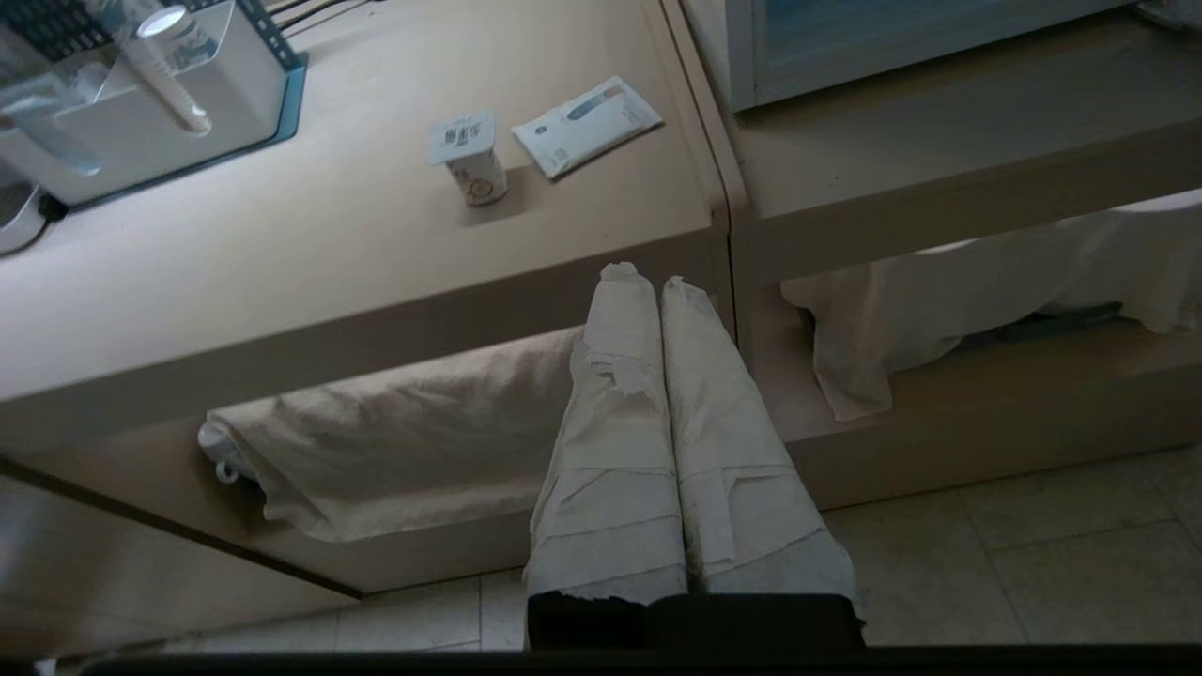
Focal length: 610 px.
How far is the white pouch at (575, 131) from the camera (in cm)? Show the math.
Actual size ≈ 12.1 cm
Opposite edges: (530, 154), (641, 98)
Size in pixels = √((641 − 530)² + (154 − 98)²) = 124 px
Depth = focal length × actual size ÷ size in pixels = 610 × 12.1 ÷ 124 = 59.5 cm
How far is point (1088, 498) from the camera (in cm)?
106.9
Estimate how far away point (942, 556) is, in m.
1.080
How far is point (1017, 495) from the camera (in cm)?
110.0
